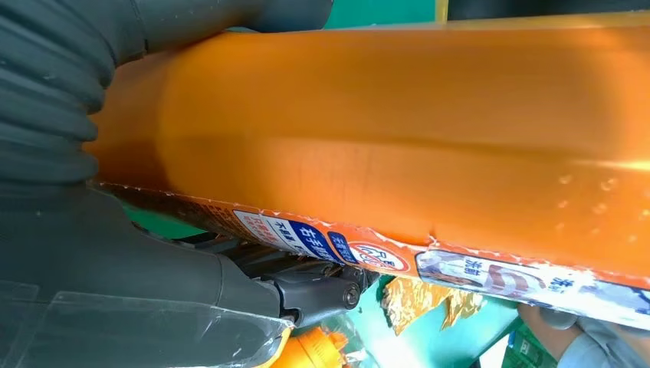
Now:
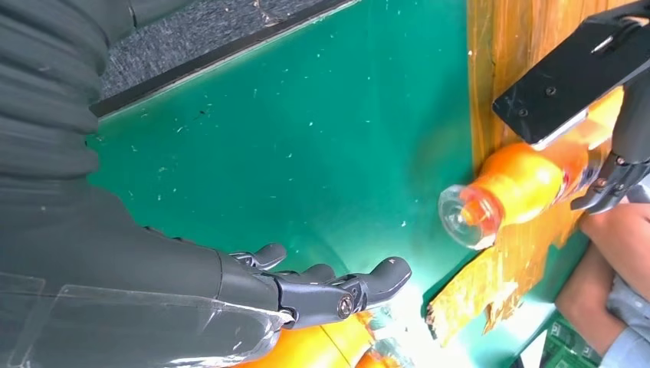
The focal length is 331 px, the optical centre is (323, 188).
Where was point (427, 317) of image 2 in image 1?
[382, 301]
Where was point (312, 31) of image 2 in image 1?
out of view
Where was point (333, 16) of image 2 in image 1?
out of view
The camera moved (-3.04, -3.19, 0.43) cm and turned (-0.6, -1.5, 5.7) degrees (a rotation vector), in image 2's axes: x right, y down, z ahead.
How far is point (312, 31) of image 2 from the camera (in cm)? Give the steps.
Match in image 1: out of view, so can't triangulate
Estimated depth: about 20.0 cm
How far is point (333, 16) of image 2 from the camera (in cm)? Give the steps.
Match in image 1: out of view, so can't triangulate
Estimated depth: about 20.3 cm
